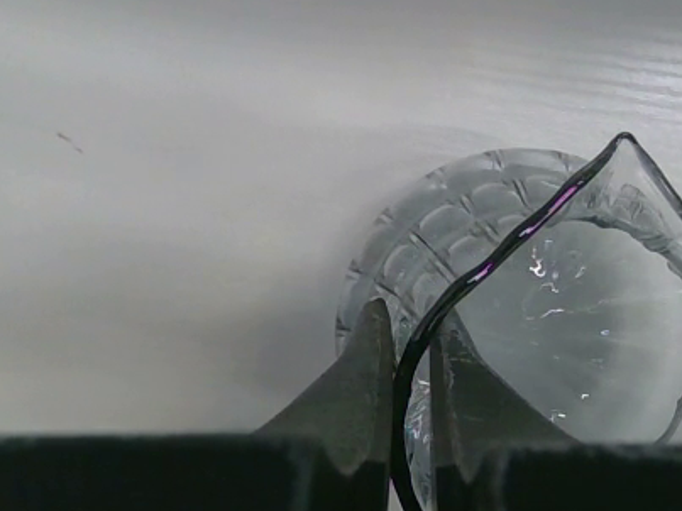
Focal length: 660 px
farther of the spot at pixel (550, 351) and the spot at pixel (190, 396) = spot at pixel (190, 396)
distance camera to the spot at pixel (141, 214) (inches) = 9.2
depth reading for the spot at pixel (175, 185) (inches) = 9.1
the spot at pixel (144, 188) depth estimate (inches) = 9.1
